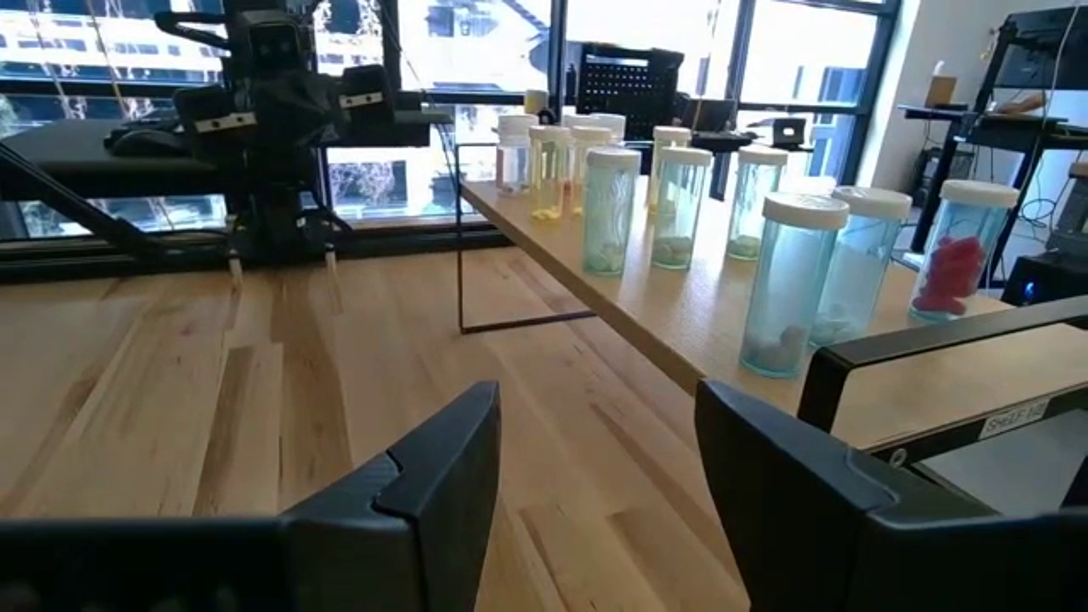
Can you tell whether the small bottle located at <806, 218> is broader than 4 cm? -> Nope
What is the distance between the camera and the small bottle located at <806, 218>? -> 19.2 cm
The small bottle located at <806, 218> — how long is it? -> 6.6 cm
